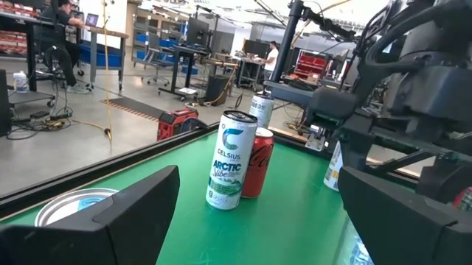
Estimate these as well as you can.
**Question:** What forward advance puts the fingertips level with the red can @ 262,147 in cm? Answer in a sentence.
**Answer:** In the gripper's forward direction, the gap from the tips to the red can @ 262,147 measures 27.3 cm.

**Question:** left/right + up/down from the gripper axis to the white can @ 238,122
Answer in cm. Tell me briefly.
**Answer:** Shift 1.0 cm to the left and 4.3 cm down.

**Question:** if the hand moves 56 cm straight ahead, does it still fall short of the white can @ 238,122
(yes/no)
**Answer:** no

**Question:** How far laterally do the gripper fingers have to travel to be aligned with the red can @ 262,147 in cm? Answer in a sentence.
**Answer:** The lateral move that lines the hand up with the red can @ 262,147 is 3.0 cm to the right.

